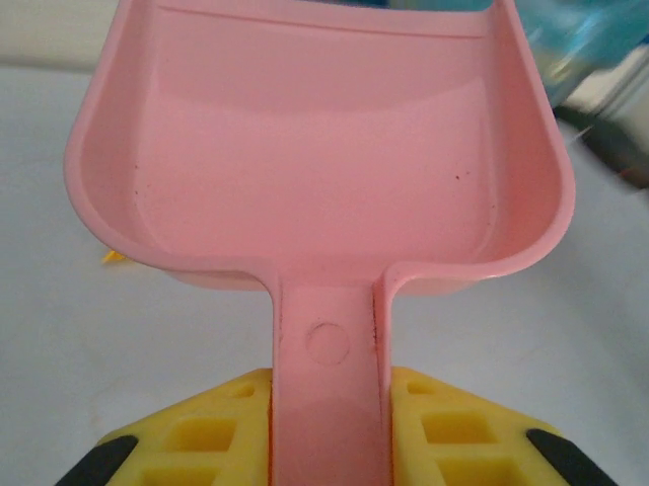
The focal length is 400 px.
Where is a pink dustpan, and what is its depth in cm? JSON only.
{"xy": [337, 156], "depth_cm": 14.1}
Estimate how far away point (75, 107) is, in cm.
52.9
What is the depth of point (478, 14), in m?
0.157
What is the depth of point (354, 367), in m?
0.082
